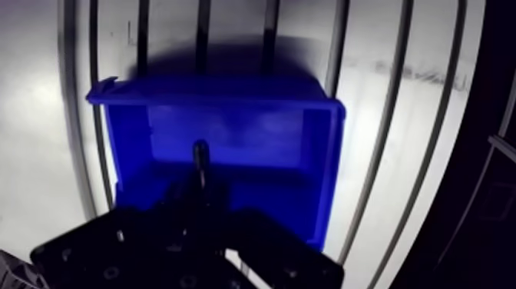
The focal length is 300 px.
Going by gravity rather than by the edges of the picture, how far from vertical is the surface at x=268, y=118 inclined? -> About 88 deg
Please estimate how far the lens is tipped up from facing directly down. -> About 24 deg
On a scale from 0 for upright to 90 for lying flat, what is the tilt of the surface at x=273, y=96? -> About 2 deg
